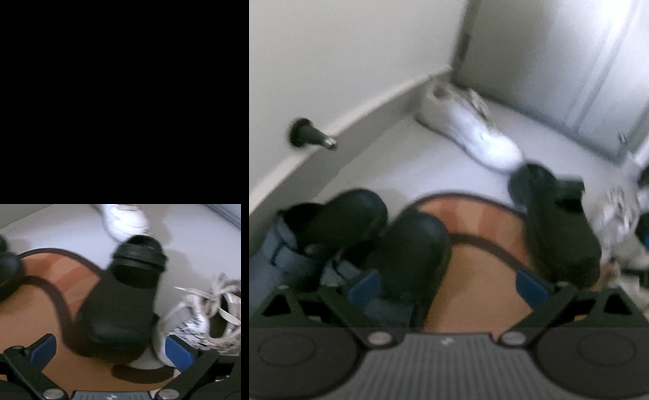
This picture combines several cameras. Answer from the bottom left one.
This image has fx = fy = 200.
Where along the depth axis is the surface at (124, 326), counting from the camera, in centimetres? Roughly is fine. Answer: 23 centimetres
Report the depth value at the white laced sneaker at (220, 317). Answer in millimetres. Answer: 249 millimetres
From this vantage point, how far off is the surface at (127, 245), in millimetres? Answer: 277 millimetres
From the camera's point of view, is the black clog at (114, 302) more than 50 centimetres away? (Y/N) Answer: N
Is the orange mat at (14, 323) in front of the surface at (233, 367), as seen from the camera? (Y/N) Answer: N
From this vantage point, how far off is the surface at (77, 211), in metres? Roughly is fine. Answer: 0.50 metres
